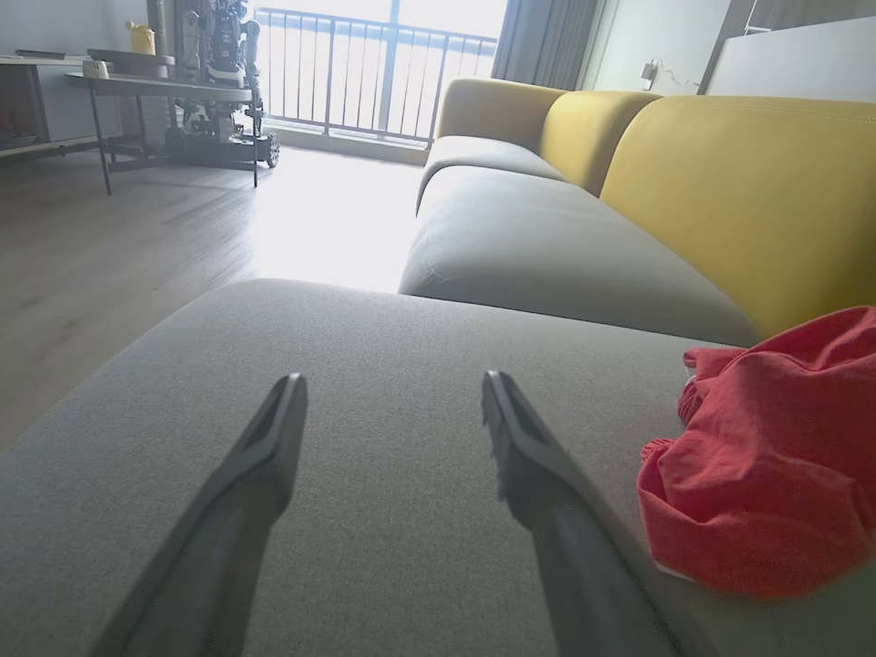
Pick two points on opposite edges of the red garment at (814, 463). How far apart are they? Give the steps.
Real size ≈ 13.5 cm
Edge pixels: (781, 334), (843, 572)
Apparent size = √((843 − 781)² + (572 − 334)²) = 246 px
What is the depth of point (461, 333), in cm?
43.3
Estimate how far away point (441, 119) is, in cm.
262.3
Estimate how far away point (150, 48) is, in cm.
244.0
